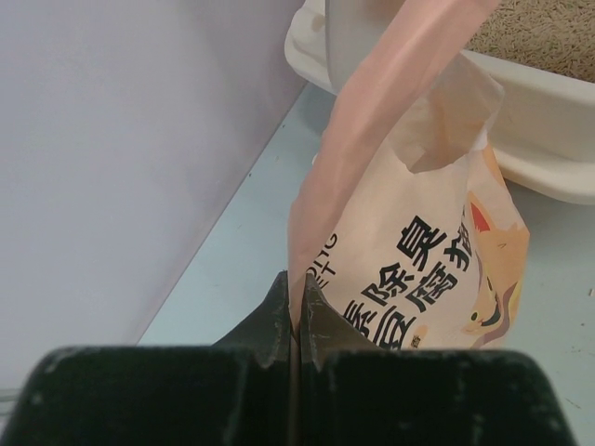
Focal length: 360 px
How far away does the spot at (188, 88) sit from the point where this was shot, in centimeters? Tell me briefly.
Its depth is about 45.9 centimetres.
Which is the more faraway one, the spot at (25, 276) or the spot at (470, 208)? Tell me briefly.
The spot at (25, 276) is the farther one.
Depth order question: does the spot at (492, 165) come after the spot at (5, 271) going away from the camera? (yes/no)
no
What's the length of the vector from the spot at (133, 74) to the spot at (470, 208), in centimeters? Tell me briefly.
About 38.9 centimetres.
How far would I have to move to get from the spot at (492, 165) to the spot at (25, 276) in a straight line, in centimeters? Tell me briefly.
They're about 55.4 centimetres apart.
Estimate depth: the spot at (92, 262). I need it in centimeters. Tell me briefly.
It's 51.6 centimetres away.
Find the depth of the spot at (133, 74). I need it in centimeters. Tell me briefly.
41.3 centimetres or so.
